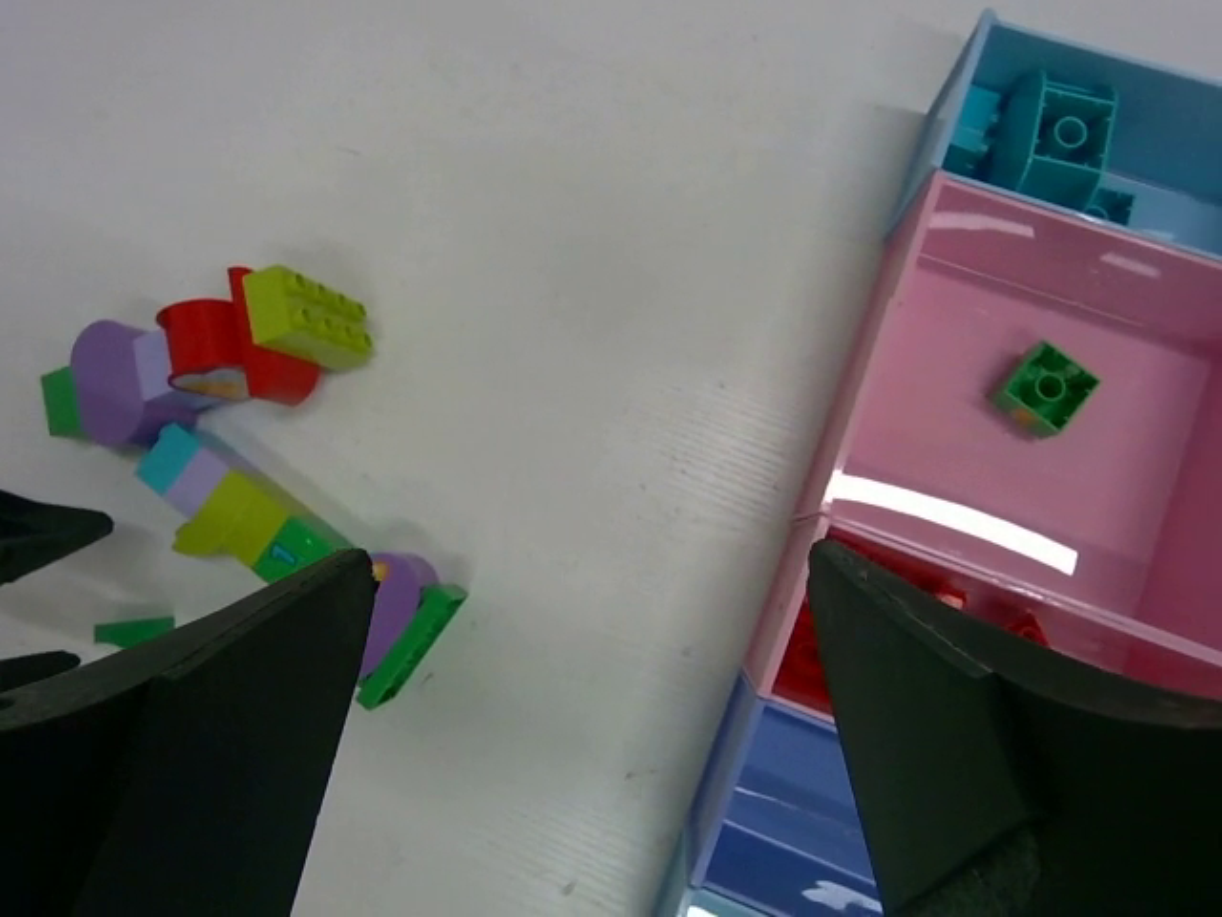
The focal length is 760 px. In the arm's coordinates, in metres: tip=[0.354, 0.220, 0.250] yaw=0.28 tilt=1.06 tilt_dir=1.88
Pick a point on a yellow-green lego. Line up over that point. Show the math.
Yellow-green lego: pixel (302, 319)
Spot straight below the gripper: (639, 586)
Gap right in the image ~ -0.140 m
Gap up in the image ~ 0.115 m
Image right, in the arm's axes = (cos(yaw), sin(yaw)) = (cos(0.28), sin(0.28)) = (0.961, 0.276)
Image up, in the arm's axes = (-sin(yaw), cos(yaw)) = (-0.276, 0.961)
Move = gap right * image right + gap up * image up = -0.140 * (0.961, 0.276) + 0.115 * (-0.276, 0.961) = (-0.166, 0.072) m
New position = tip + move = (0.354, 0.220) + (-0.166, 0.072) = (0.188, 0.292) m
Distance to move = sqrt((-0.166)**2 + 0.072**2) = 0.181 m
Already lined up (within 0.02 m)? 0.181 >= 0.02, so no
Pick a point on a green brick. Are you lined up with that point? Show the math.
Green brick: pixel (440, 600)
Spot straight below the gripper: (639, 586)
Gap right in the image ~ -0.090 m
Gap up in the image ~ -0.005 m
Image right, in the arm's axes = (cos(yaw), sin(yaw)) = (cos(0.28), sin(0.28)) = (0.961, 0.276)
Image up, in the arm's axes = (-sin(yaw), cos(yaw)) = (-0.276, 0.961)
Move = gap right * image right + gap up * image up = -0.090 * (0.961, 0.276) + (-0.005) * (-0.276, 0.961) = (-0.085, -0.030) m
New position = tip + move = (0.354, 0.220) + (-0.085, -0.030) = (0.269, 0.190) m
Distance to move = sqrt((-0.085)**2 + (-0.030)**2) = 0.090 m
Lined up (within 0.02 m)? 0.090 >= 0.02, so no
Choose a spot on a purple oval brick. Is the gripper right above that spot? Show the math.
Purple oval brick: pixel (117, 415)
Spot straight below the gripper: (639, 586)
Gap right in the image ~ -0.246 m
Gap up in the image ~ 0.084 m
Image right, in the arm's axes = (cos(yaw), sin(yaw)) = (cos(0.28), sin(0.28)) = (0.961, 0.276)
Image up, in the arm's axes = (-sin(yaw), cos(yaw)) = (-0.276, 0.961)
Move = gap right * image right + gap up * image up = -0.246 * (0.961, 0.276) + 0.084 * (-0.276, 0.961) = (-0.260, 0.013) m
New position = tip + move = (0.354, 0.220) + (-0.260, 0.013) = (0.094, 0.233) m
Distance to move = sqrt((-0.260)**2 + 0.013**2) = 0.260 m
Lined up (within 0.02 m)? 0.260 >= 0.02, so no
